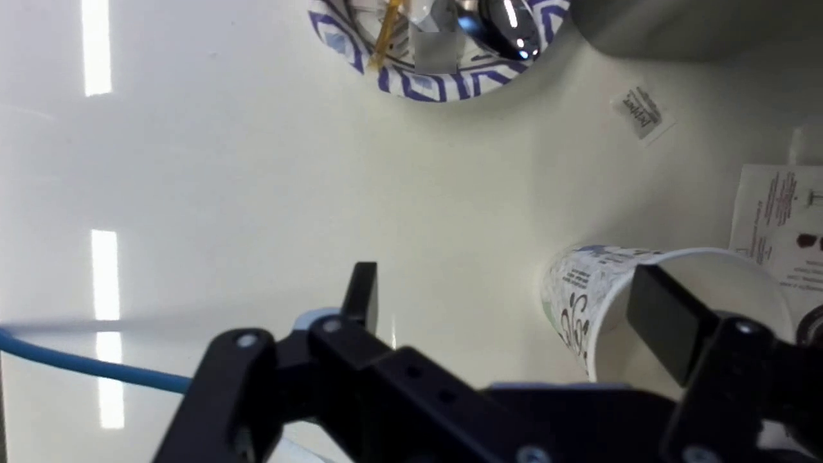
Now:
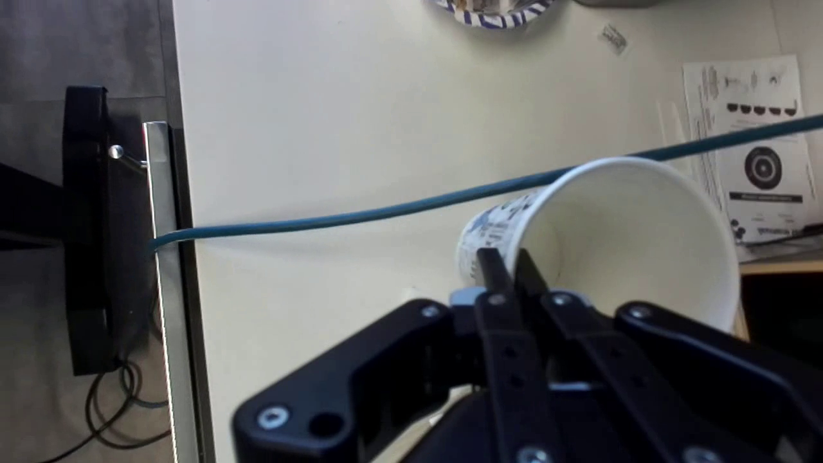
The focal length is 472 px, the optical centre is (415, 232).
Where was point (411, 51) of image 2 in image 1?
[313, 106]
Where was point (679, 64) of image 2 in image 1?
[741, 161]
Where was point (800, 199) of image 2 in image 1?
out of view
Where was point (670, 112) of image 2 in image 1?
[701, 234]
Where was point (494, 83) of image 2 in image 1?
[432, 165]
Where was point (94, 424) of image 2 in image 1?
hidden
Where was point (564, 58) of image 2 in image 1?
[551, 135]
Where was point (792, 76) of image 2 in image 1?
out of view
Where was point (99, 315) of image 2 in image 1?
hidden
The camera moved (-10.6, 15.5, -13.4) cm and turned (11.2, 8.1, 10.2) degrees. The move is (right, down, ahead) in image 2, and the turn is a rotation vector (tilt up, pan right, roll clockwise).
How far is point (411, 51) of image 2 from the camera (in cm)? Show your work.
Match in image 1: (313, 106)
Lens distortion: small
Corrected for the turn = (313, 106) rotated by (-11.2, -8.1, -10.2) degrees = (232, 224)
Shift in x = 232 - 411 = -179 px
Pixels from centre = 232 - 415 = -183 px
Depth = (focal length × move right - pixels from centre × move ahead) / shift = (472 × (-10.6) - (-183) × (-13.4)) / (-179) = (-5003.2 - 2452.2) / (-179) = -7455.4 / (-179) = 41.7 cm
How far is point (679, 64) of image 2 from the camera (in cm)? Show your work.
Match in image 1: (741, 161)
Lens distortion: small
Corrected for the turn = (741, 161) rotated by (-11.2, -8.1, -10.2) degrees = (638, 210)
Shift in y = 210 - 64 = 146 px
Pixels from centre = 210 - 232 = -22 px
Depth = (focal length × move down - pixels from centre × move ahead) / shift = (472 × 15.5 - (-22) × (-13.4)) / 146 = (7316 - 294.8) / 146 = 7021.2 / 146 = 48.1 cm
